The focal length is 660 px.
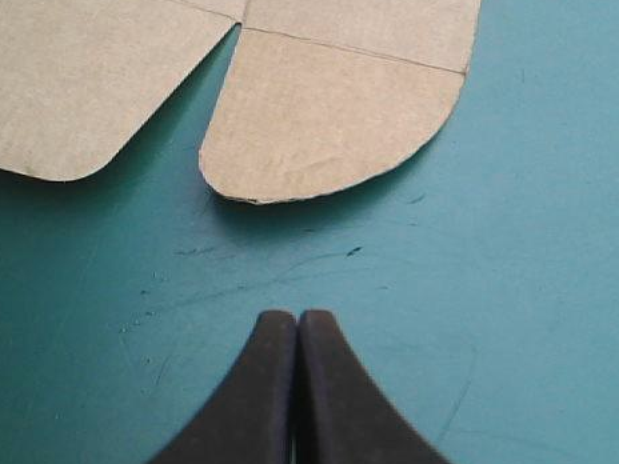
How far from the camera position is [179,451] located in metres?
0.08

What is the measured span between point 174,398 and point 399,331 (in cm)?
8.2

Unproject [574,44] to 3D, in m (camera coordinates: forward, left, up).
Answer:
(0.279, -0.111, 0.079)

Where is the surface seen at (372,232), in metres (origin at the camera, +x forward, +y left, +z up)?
(0.251, -0.024, 0.000)

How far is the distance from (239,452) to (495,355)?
7.07 inches

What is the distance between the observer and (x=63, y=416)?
22.7cm

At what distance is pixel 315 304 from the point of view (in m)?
0.24

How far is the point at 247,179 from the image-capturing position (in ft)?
0.79

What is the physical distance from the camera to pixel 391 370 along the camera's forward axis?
236 mm

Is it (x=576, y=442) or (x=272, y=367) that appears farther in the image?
(x=576, y=442)

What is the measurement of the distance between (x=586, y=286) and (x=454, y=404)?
0.07m

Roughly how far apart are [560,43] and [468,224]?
0.304ft

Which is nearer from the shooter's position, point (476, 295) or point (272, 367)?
point (272, 367)

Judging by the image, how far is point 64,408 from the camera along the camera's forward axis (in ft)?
0.75

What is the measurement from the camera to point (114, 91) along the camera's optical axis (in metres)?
0.26

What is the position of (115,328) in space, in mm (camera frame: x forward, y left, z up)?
(236, 69, -34)

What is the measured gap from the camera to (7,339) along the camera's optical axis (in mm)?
234

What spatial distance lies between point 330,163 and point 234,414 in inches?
6.70

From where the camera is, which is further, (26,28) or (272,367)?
(26,28)

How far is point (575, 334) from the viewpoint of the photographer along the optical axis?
0.24 metres

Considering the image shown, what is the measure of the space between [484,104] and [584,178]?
1.88 inches
